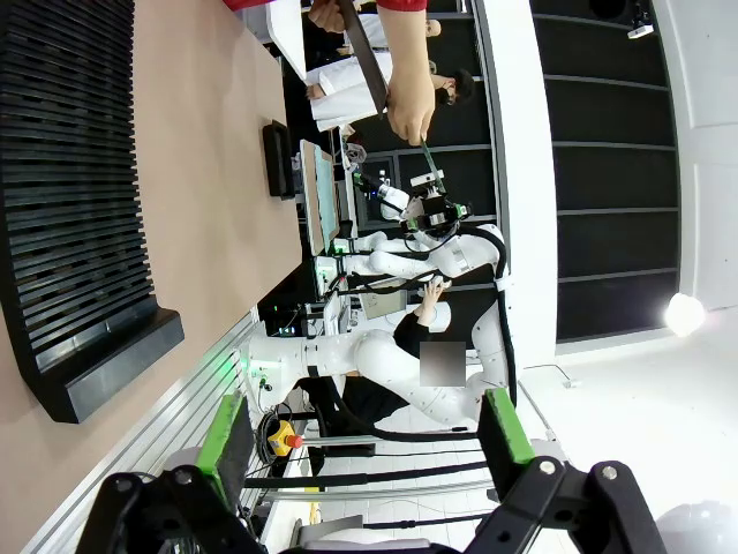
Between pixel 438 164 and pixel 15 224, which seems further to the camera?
pixel 438 164

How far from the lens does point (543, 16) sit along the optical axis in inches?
165.98

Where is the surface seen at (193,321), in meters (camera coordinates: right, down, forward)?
(-0.223, 0.048, 0.498)

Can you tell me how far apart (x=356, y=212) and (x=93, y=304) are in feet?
15.725

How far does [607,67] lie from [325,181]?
4.374m

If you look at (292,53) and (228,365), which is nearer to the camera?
(228,365)

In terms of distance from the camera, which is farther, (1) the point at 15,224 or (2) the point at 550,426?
(2) the point at 550,426

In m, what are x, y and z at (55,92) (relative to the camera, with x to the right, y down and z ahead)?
(-0.230, -0.140, 0.223)

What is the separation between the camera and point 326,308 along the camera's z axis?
2.220m

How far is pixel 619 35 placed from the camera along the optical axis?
418.1 cm

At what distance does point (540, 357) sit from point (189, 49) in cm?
553.1

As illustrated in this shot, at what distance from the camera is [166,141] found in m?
0.448

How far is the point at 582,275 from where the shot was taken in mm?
5117

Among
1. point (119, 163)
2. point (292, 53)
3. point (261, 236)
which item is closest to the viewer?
point (119, 163)

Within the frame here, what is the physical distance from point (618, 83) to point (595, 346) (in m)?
3.634

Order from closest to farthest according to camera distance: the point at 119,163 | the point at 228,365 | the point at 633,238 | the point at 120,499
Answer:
1. the point at 120,499
2. the point at 119,163
3. the point at 228,365
4. the point at 633,238

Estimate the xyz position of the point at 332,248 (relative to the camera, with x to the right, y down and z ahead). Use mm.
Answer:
(-234, -226, 2723)

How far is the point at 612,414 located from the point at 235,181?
4.456 m

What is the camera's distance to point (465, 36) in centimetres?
443.2

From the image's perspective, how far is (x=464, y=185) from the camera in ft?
16.297

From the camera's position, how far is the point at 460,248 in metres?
1.033

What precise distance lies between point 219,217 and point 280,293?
58.53 inches

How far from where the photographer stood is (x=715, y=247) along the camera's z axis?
412.6 cm
